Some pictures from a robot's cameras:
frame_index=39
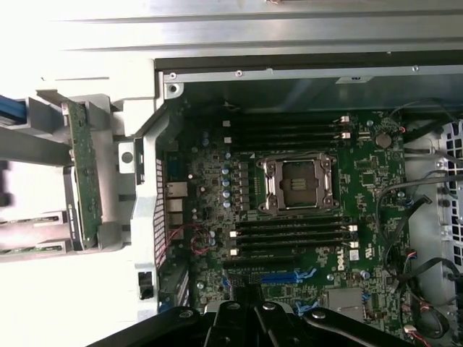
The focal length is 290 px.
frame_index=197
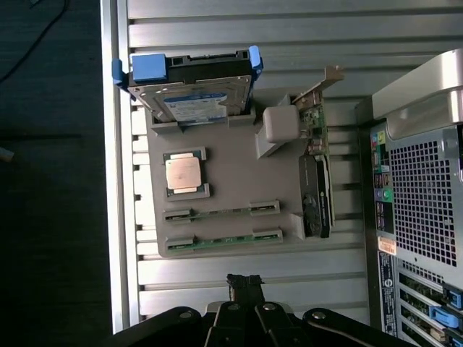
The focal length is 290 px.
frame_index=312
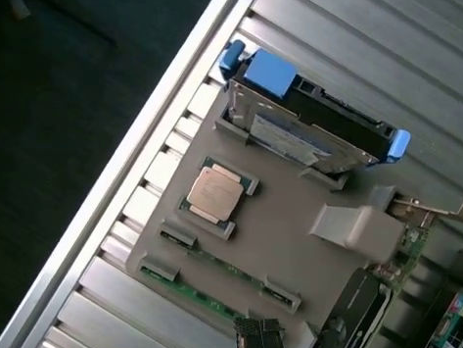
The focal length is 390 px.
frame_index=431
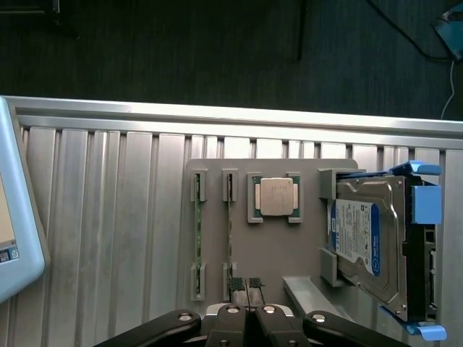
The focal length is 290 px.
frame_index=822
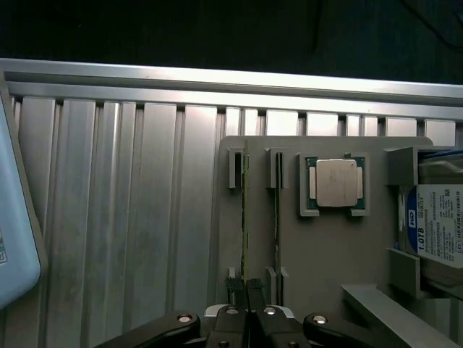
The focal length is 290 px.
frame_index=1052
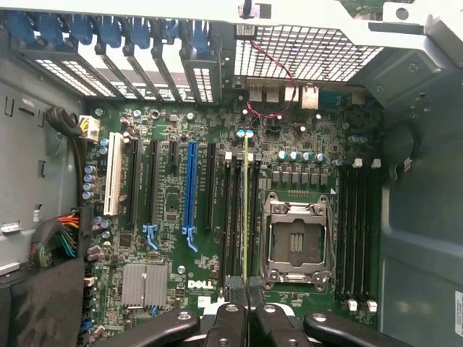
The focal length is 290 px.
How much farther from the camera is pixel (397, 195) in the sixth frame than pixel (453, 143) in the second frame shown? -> 5.0 cm
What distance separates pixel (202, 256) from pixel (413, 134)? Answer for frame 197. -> 28.4 cm
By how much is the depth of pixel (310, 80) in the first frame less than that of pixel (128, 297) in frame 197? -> 12.6 cm
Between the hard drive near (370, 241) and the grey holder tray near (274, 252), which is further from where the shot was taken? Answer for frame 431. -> The grey holder tray
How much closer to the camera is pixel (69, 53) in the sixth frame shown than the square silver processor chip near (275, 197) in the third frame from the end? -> 12.2 cm
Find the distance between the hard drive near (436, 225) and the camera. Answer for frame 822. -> 21.5 cm
